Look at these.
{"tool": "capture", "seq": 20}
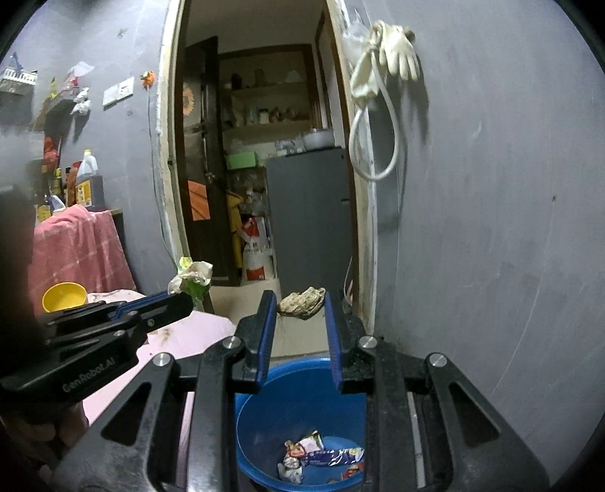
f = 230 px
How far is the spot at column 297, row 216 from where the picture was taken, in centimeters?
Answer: 116.0
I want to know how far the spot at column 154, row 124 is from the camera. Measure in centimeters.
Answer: 66.5
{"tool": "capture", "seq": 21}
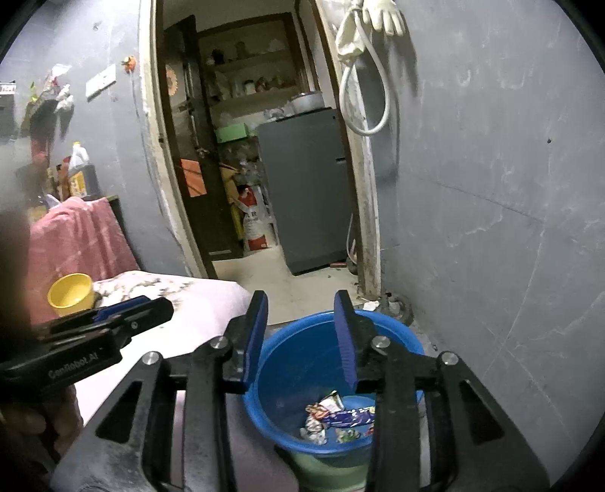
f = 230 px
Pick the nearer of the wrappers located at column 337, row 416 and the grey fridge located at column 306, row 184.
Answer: wrappers
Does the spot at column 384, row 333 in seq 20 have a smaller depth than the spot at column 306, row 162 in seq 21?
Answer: Yes
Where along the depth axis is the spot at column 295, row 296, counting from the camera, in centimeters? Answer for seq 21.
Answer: 117.6
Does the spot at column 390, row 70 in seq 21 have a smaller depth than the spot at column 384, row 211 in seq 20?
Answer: Yes
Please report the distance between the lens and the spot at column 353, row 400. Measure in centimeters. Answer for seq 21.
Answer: 45.4
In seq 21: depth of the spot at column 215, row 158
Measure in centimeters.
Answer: 151.4
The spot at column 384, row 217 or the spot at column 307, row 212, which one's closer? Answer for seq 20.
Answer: spot at column 384, row 217
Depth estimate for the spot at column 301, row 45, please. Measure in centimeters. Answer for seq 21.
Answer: 146.1
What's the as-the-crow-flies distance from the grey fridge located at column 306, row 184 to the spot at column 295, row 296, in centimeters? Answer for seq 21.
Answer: 57.2
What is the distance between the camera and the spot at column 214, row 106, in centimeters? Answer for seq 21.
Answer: 169.4
